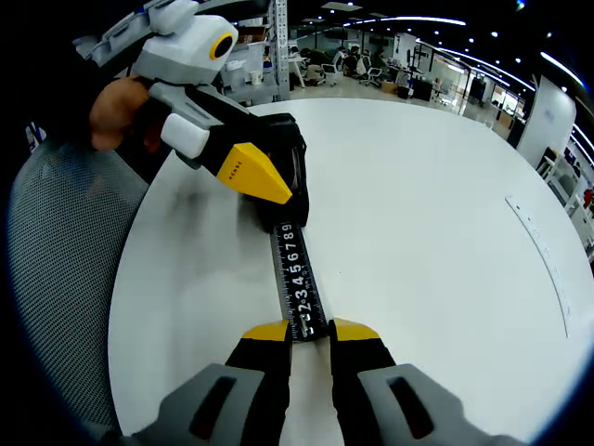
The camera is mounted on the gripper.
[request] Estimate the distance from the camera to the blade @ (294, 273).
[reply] Around 13.9 cm
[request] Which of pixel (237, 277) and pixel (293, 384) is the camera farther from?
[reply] Pixel (237, 277)
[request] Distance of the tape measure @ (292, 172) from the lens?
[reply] Around 14.0 cm
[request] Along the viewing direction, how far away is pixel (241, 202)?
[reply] Around 20.0 cm
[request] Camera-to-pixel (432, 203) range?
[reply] Around 19.3 cm
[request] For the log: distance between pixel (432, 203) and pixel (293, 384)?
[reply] Around 22.4 cm
